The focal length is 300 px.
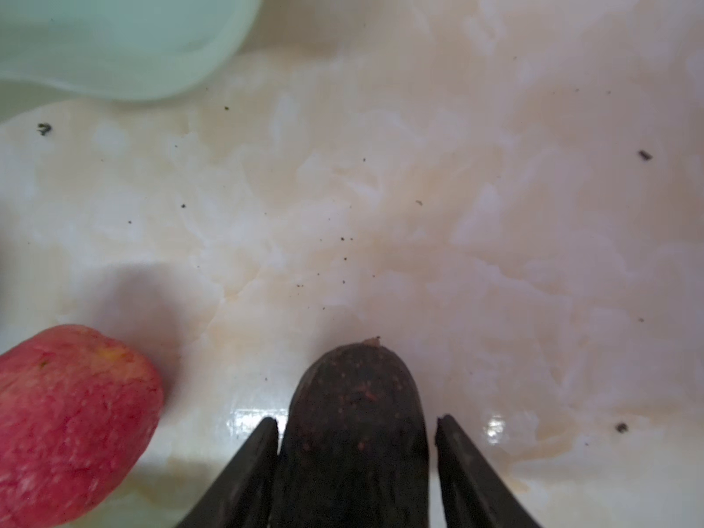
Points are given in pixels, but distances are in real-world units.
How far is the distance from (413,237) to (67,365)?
117mm

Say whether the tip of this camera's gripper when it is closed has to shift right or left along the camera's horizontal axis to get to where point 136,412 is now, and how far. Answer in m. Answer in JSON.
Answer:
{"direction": "left", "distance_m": 0.071}

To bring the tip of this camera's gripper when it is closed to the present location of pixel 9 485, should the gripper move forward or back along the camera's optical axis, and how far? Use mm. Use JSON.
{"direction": "back", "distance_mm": 18}

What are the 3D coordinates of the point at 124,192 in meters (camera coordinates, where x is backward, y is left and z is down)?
(-0.127, 0.097, -0.029)

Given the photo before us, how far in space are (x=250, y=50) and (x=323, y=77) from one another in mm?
32

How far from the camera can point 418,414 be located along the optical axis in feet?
0.30

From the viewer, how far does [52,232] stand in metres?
0.13

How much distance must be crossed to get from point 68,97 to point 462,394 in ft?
0.66

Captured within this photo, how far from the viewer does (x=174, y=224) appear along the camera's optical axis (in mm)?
125

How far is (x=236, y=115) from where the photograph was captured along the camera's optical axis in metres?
0.12

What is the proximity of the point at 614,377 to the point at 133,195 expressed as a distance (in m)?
0.20

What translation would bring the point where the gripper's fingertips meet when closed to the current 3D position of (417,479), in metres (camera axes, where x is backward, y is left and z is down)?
(0.013, -0.018, 0.006)

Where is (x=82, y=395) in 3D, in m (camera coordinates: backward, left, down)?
(-0.087, 0.079, 0.036)

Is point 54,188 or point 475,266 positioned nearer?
point 475,266

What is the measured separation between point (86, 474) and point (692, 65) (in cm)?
22.8

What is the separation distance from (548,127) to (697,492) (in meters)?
0.13

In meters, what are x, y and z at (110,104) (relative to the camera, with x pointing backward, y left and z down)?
(-0.127, 0.103, -0.064)

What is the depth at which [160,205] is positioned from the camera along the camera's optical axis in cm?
12.5

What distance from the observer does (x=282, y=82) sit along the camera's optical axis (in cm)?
11.8

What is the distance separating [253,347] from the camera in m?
0.12

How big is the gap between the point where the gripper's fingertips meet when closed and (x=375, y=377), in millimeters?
19

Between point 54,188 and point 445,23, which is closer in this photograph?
point 445,23

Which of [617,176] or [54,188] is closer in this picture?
[617,176]

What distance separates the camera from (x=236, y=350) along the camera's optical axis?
0.12 m

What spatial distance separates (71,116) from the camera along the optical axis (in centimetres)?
13.0
